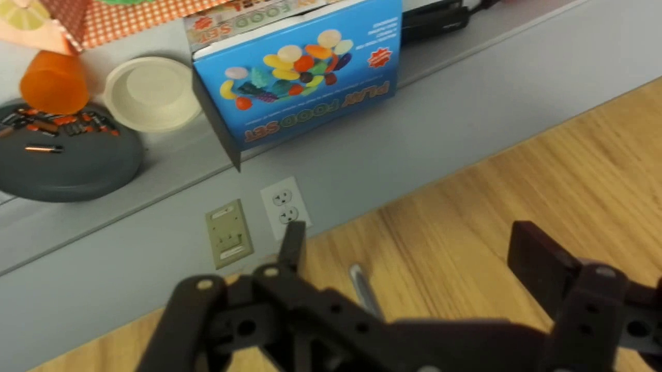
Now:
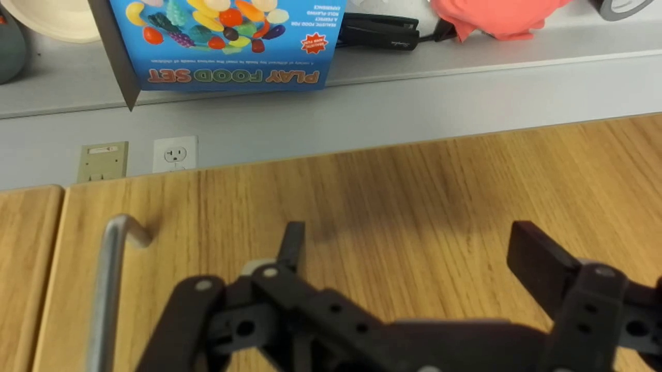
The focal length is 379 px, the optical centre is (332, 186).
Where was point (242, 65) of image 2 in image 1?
[320, 100]
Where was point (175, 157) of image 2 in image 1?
[282, 200]
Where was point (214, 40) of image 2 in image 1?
[293, 88]
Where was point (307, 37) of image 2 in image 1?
[372, 54]
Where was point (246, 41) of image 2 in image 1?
[320, 78]
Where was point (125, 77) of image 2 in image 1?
[228, 144]
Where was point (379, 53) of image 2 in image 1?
[433, 42]
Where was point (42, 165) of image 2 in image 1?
[180, 240]
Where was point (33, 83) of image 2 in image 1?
[149, 174]
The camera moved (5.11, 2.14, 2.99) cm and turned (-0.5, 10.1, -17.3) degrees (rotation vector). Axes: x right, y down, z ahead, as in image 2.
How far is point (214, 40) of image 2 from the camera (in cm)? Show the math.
In image 1: (293, 88)
Lens distortion: small
With the camera's turn undone = (293, 88) rotated by (0.5, -10.1, 17.3) degrees = (257, 64)
Disparity in x = 257 - 214 = 43 px
Pixels from centre = 257 - 332 = -75 px
Depth = (focal length * move right - pixels from centre * move ahead) / disparity = (379 * 5.11 - (-75) * 2.99) / 43 = (1936.69 - (-224.25)) / 43 = 2160.94 / 43 = 50.3 cm
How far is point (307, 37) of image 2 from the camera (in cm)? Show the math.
In image 1: (372, 54)
Lens distortion: small
With the camera's turn undone = (372, 54) rotated by (0.5, -10.1, 17.3) degrees = (344, 60)
Disparity in x = 344 - 307 = 37 px
Pixels from centre = 344 - 332 = 12 px
Depth = (focal length * move right - pixels from centre * move ahead) / disparity = (379 * 5.11 - 12 * 2.99) / 37 = (1936.69 - 35.88) / 37 = 1900.81 / 37 = 51.4 cm
